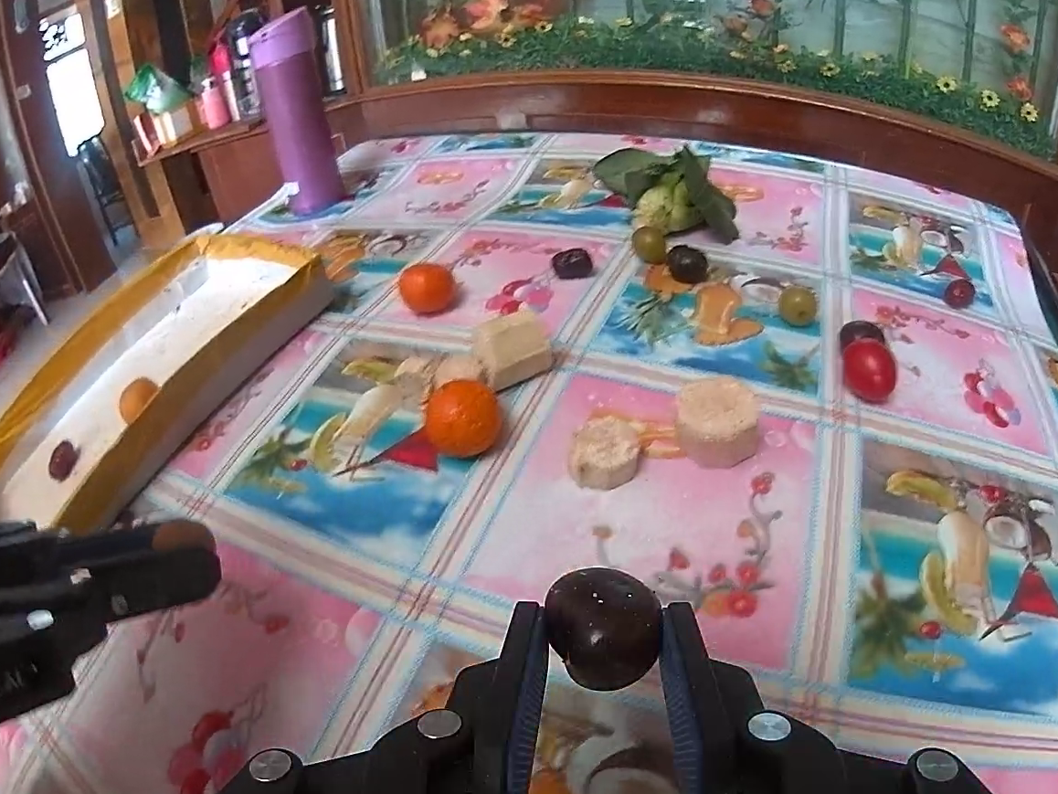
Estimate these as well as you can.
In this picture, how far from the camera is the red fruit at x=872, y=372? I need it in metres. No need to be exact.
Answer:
0.25 m.
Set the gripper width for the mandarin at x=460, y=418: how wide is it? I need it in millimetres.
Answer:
33 mm.
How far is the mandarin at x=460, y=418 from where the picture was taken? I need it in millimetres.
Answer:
227 mm.
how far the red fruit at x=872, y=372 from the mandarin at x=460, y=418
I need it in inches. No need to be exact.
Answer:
8 in.
